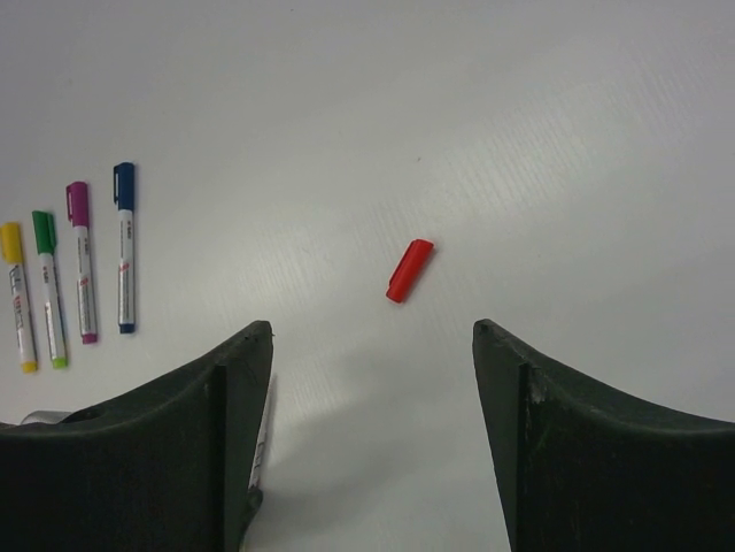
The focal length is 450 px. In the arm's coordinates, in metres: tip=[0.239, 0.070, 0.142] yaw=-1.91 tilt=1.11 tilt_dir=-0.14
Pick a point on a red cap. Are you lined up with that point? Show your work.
Red cap: at (419, 250)
Going straight down, the gripper lands at: (453, 343)
Offset right in the picture ≈ -0.016 m
Offset up in the picture ≈ 0.056 m
Picture right, in the arm's axes = (cos(yaw), sin(yaw)) = (cos(-1.91), sin(-1.91)) = (-0.333, -0.943)
Picture up, in the arm's axes = (-sin(yaw), cos(yaw)) = (0.943, -0.333)
Move = offset right × picture right + offset up × picture up = -0.016 × (-0.333, -0.943) + 0.056 × (0.943, -0.333) = (0.058, -0.004) m
Target = tip + move = (0.239, 0.070) + (0.058, -0.004) = (0.297, 0.066) m
Distance to move = √(0.058² + (-0.004)²) = 0.058 m
Lined up (within 0.02 m)? 0.058 ≥ 0.02, so no
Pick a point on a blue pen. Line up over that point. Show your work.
Blue pen: at (123, 194)
Going straight down, the gripper lands at: (453, 343)
Offset right in the picture ≈ -0.263 m
Offset up in the picture ≈ 0.123 m
Picture right, in the arm's axes = (cos(yaw), sin(yaw)) = (cos(-1.91), sin(-1.91)) = (-0.333, -0.943)
Picture up, in the arm's axes = (-sin(yaw), cos(yaw)) = (0.943, -0.333)
Move = offset right × picture right + offset up × picture up = -0.263 × (-0.333, -0.943) + 0.123 × (0.943, -0.333) = (0.204, 0.207) m
Target = tip + move = (0.239, 0.070) + (0.204, 0.207) = (0.443, 0.277) m
Distance to move = √(0.204² + 0.207²) = 0.291 m
Lined up before moving (within 0.02 m)? 0.291 ≥ 0.02, so no
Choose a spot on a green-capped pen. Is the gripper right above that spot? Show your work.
Green-capped pen: at (41, 219)
Going straight down, the gripper lands at: (453, 343)
Offset right in the picture ≈ -0.357 m
Offset up in the picture ≈ 0.113 m
Picture right, in the arm's axes = (cos(yaw), sin(yaw)) = (cos(-1.91), sin(-1.91)) = (-0.333, -0.943)
Picture up, in the arm's axes = (-sin(yaw), cos(yaw)) = (0.943, -0.333)
Move = offset right × picture right + offset up × picture up = -0.357 × (-0.333, -0.943) + 0.113 × (0.943, -0.333) = (0.225, 0.299) m
Target = tip + move = (0.239, 0.070) + (0.225, 0.299) = (0.464, 0.369) m
Distance to move = √(0.225² + 0.299²) = 0.374 m
Lined up (within 0.02 m)? 0.374 ≥ 0.02, so no
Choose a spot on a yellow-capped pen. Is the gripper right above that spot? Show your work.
Yellow-capped pen: at (8, 230)
Going straight down, the gripper lands at: (453, 343)
Offset right in the picture ≈ -0.399 m
Offset up in the picture ≈ 0.106 m
Picture right, in the arm's axes = (cos(yaw), sin(yaw)) = (cos(-1.91), sin(-1.91)) = (-0.333, -0.943)
Picture up, in the arm's axes = (-sin(yaw), cos(yaw)) = (0.943, -0.333)
Move = offset right × picture right + offset up × picture up = -0.399 × (-0.333, -0.943) + 0.106 × (0.943, -0.333) = (0.233, 0.341) m
Target = tip + move = (0.239, 0.070) + (0.233, 0.341) = (0.472, 0.411) m
Distance to move = √(0.233² + 0.341²) = 0.413 m
Lined up (within 0.02 m)? 0.413 ≥ 0.02, so no
